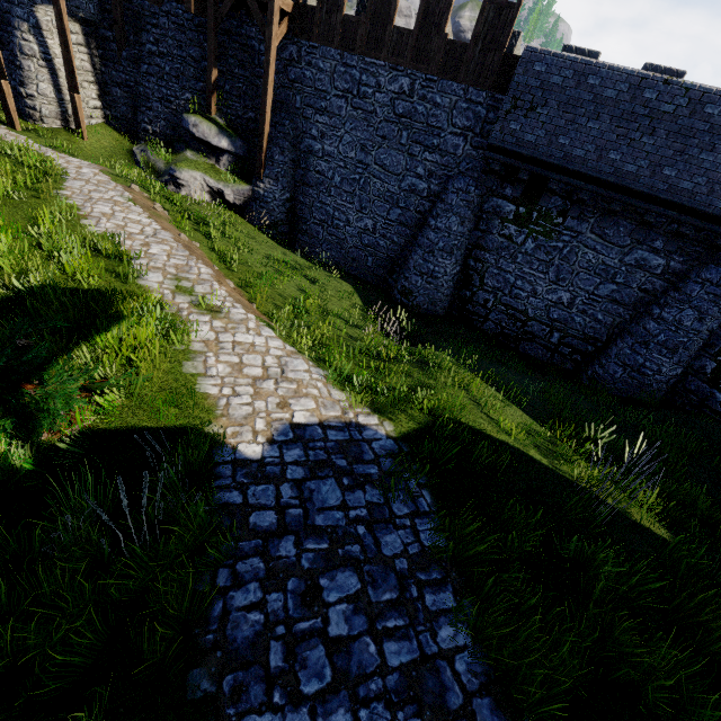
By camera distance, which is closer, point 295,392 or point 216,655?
point 216,655

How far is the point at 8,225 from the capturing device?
24.2ft

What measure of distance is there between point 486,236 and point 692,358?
7831mm

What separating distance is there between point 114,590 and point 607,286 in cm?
1501

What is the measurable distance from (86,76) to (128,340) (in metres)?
18.5

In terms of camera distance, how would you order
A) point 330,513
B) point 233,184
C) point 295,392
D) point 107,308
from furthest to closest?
point 233,184
point 107,308
point 295,392
point 330,513

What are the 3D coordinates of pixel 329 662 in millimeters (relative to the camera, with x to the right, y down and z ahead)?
(-286, 2789, 3324)

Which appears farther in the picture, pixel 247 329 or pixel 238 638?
pixel 247 329

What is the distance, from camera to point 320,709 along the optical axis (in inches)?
121

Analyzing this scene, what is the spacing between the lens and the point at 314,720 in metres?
3.01

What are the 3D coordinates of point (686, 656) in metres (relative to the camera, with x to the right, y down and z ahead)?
(3.46, 3.13, 3.82)

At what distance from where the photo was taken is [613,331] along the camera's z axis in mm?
13047

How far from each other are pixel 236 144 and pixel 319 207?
14.4ft

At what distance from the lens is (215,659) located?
3170 millimetres

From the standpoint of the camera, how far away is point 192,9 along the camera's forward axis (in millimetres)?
14016

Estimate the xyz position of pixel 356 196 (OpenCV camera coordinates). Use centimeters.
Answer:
(-17, -706, 1553)

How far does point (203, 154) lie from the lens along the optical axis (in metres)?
16.2

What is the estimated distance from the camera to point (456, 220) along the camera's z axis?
522 inches

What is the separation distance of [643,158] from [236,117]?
51.5ft

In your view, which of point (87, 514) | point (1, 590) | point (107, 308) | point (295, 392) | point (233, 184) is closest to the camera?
point (1, 590)

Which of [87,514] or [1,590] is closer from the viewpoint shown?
[1,590]

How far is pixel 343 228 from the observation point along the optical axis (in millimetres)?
16469

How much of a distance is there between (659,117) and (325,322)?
35.6 ft
